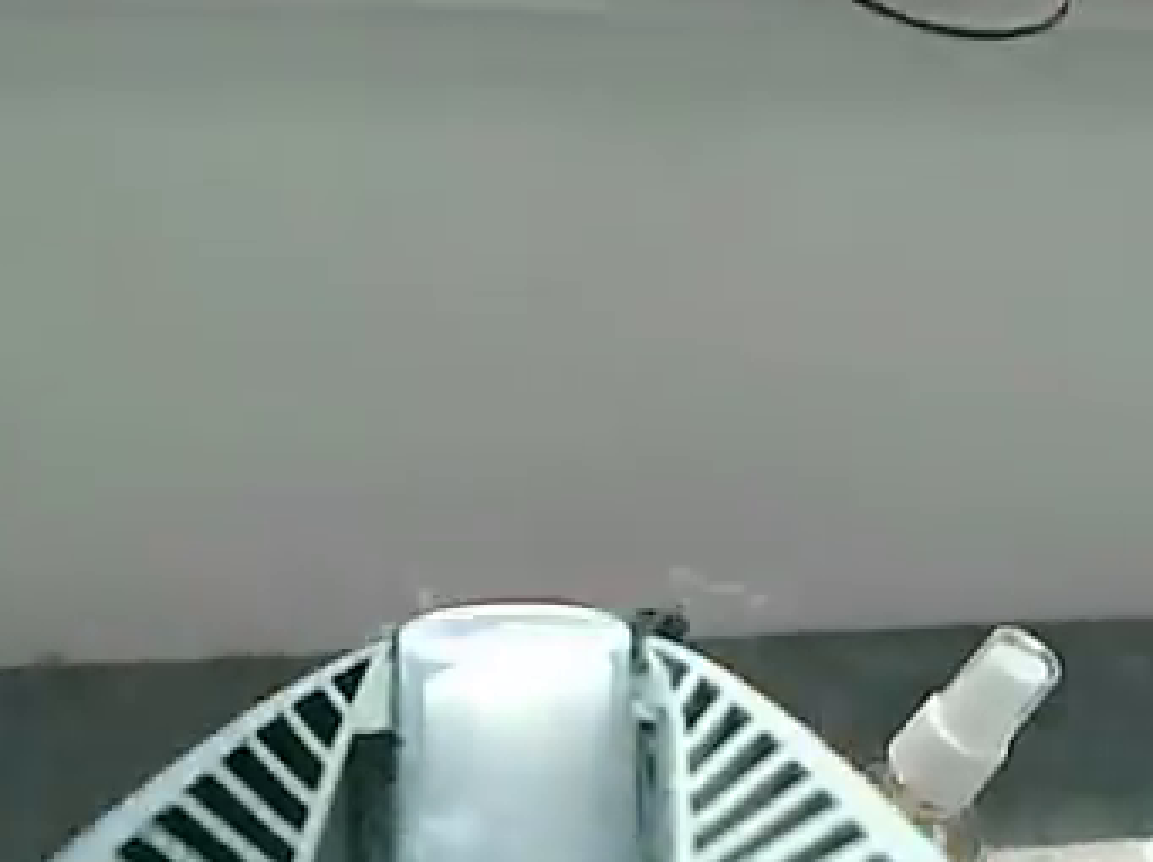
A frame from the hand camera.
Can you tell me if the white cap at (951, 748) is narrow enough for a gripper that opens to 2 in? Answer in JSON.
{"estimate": true}

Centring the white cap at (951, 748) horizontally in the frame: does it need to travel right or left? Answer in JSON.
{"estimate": "left"}

